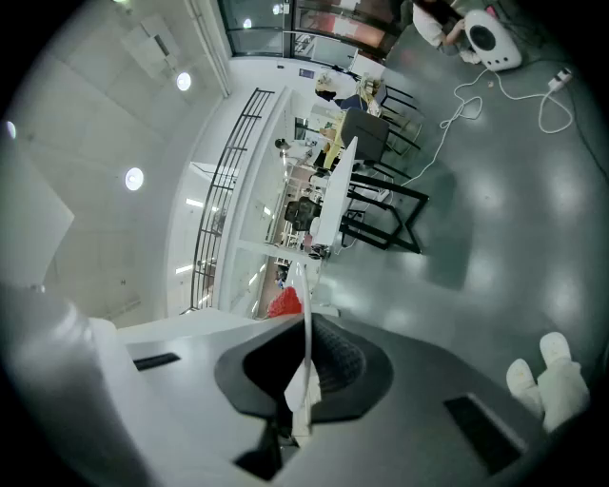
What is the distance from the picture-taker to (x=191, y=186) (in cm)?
494.9

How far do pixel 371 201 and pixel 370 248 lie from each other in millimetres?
656

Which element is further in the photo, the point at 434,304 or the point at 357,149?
the point at 357,149

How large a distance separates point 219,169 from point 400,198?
5.081 metres

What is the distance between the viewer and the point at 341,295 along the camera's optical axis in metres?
2.286

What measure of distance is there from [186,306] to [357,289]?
343.56 inches

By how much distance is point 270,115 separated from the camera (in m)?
3.760

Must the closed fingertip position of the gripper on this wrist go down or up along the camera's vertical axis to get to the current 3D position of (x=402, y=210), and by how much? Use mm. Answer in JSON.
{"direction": "up", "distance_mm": 400}

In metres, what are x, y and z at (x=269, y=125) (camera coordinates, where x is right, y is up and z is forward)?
(-1.226, 3.849, 3.797)

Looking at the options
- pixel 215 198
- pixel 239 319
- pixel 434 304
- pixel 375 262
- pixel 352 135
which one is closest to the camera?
pixel 434 304

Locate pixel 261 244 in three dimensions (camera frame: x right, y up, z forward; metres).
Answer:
(-1.317, -0.035, 3.964)

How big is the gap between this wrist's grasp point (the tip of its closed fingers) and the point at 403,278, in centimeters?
132.7

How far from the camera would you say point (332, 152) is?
2231mm

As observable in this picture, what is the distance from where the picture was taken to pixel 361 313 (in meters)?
1.558

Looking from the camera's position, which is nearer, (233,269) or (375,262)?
(375,262)

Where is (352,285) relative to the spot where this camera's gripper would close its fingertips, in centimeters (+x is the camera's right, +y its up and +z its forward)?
(66.6, -56.6, 190.6)

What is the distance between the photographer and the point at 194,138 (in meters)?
3.560

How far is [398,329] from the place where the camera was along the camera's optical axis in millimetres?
957

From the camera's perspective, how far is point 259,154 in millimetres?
3831

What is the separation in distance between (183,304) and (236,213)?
6242mm

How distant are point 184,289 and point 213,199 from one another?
5.267m

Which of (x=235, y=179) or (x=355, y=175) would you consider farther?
(x=235, y=179)

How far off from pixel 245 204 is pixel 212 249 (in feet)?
5.860

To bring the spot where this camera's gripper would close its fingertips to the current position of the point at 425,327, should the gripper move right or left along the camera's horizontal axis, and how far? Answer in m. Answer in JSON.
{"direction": "right", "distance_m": 0.810}

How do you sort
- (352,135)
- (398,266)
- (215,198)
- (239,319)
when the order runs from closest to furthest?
(352,135), (398,266), (239,319), (215,198)

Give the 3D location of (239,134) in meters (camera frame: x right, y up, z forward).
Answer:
(-2.333, 3.735, 3.942)

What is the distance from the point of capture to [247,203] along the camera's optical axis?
3905mm
